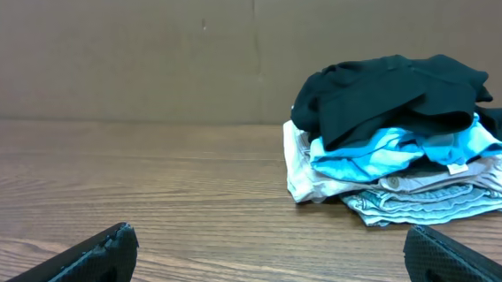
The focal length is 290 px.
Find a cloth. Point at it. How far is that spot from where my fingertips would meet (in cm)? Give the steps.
Where the fingertips would meet: at (269, 239), depth: about 9.5 cm
Cloth: at (362, 163), depth: about 33.6 cm
Ahead = object depth - fingertip depth = 33.6 - 9.5 = 24.1 cm
Right of the fingertips: about 10.8 cm
Down from the fingertips: about -0.1 cm
Total distance = sqrt(ahead^2 + right^2 + down^2) = sqrt(24.1^2 + 10.8^2 + (-0.1)^2) = 26.4 cm
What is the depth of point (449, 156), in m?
0.32
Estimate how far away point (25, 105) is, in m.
0.73
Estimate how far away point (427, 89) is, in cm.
31.9
